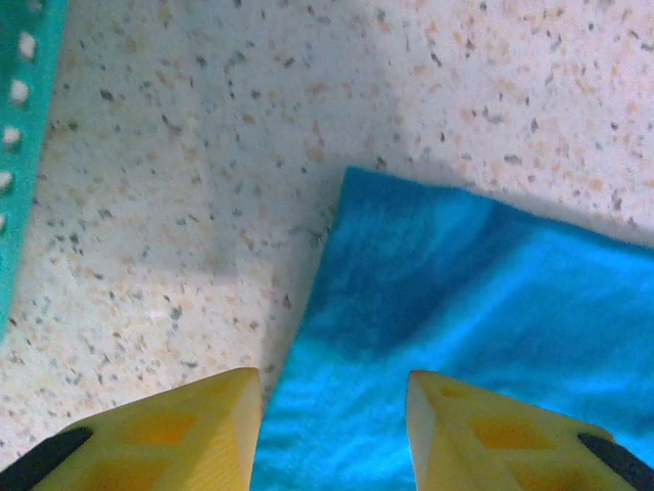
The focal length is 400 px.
**Work out how the tool tip must move in its own frame to touch the t-shirt at pixel (480, 308). Give it in inches.**
right: 1.7 in, then up: 0.1 in, then forward: 1.1 in

